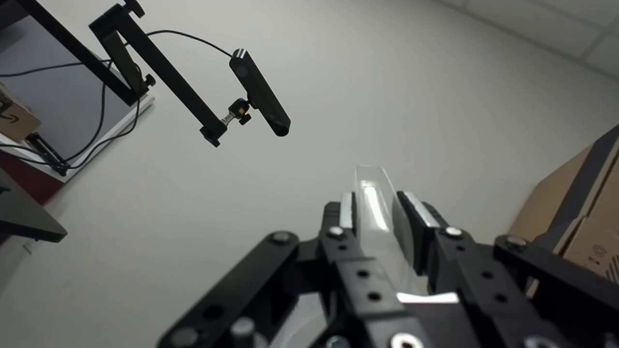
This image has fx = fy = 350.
**Question:** Let me check the distance from point (236, 189) to point (17, 274). Give it in metres. Format: JSON
**Answer:** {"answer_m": 0.93}

**Question:** distance from camera to point (89, 308) (metres)? Format: JSON
**Answer:** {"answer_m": 1.41}

**Question:** Compute the depth of point (17, 274) in camera coordinates. Give it in metres. Format: JSON
**Answer:** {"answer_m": 1.43}

**Question:** Guess how far point (330, 88) is from the lens. Give it in metres. Format: JSON
**Answer:** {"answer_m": 1.65}

**Question:** Estimate the camera's range to point (94, 261). Give it in metres. Format: JSON
**Answer:** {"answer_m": 1.45}

**Question:** I want to know how far point (330, 88) is from point (535, 20). Give it in metres. Format: JSON
**Answer:** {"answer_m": 1.00}

**Question:** i need the depth for point (535, 20)
Give it in metres. Format: JSON
**Answer:** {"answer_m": 1.65}

